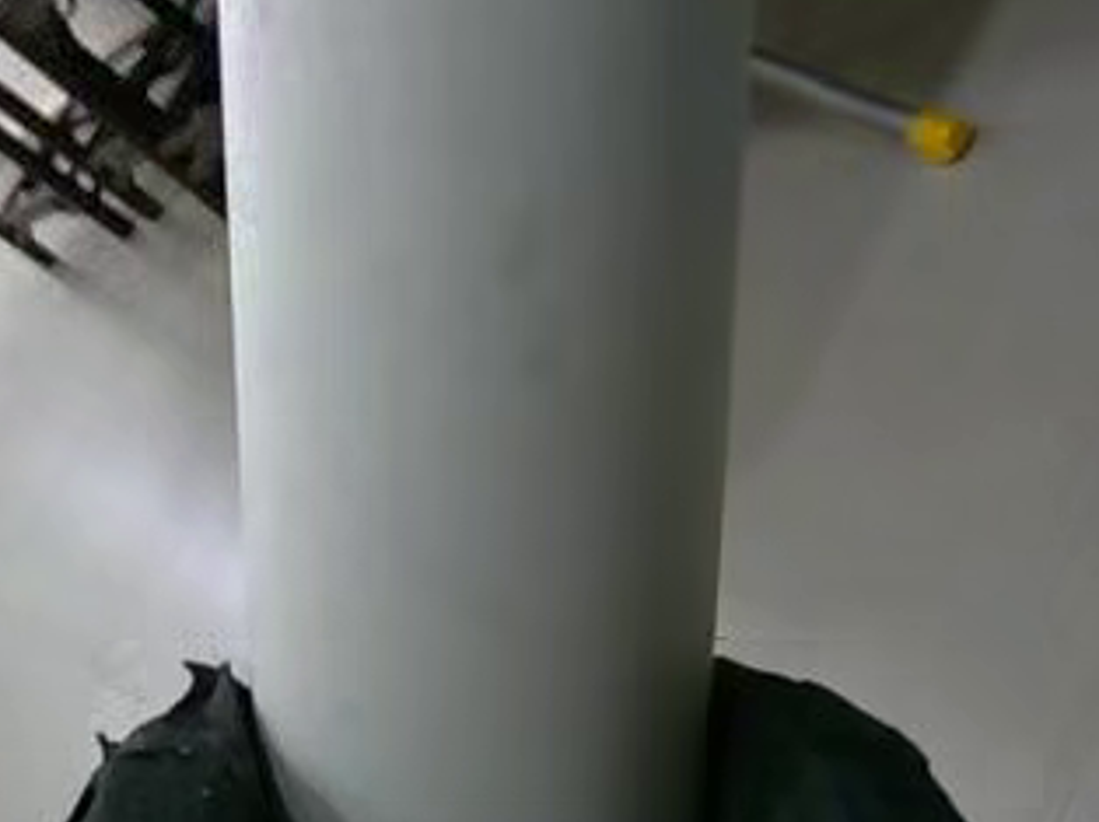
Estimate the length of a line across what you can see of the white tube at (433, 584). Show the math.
Physical span ≈ 2.7 cm
Edges: (250, 584), (715, 584)
Apparent span = 715 - 250 = 465 px
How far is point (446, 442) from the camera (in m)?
0.076
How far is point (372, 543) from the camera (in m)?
0.078
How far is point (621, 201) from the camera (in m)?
0.073
